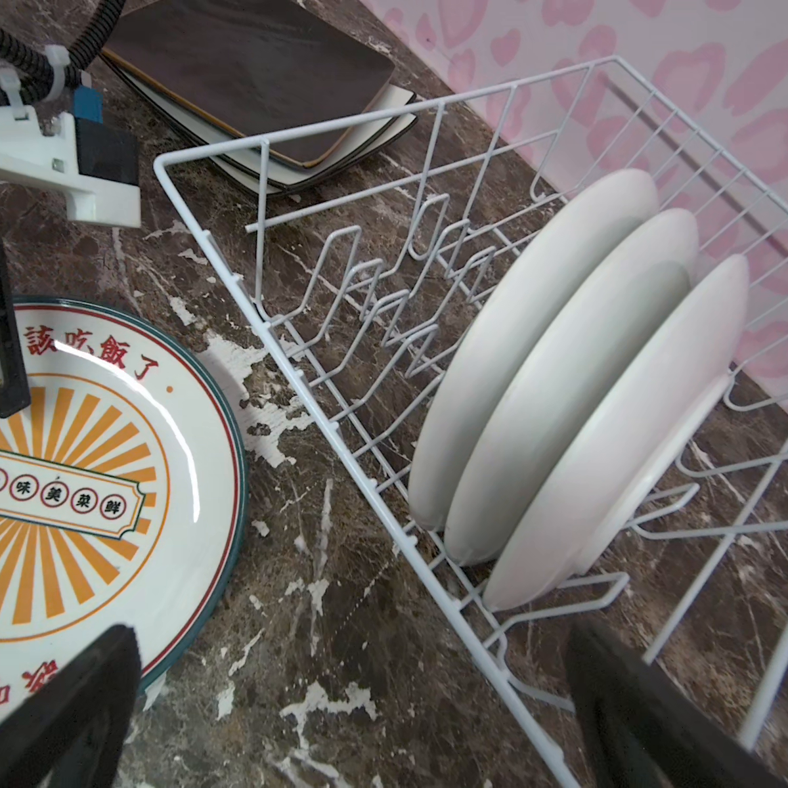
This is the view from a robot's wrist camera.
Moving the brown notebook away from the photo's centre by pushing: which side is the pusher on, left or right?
Right
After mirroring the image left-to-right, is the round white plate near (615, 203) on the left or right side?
Left
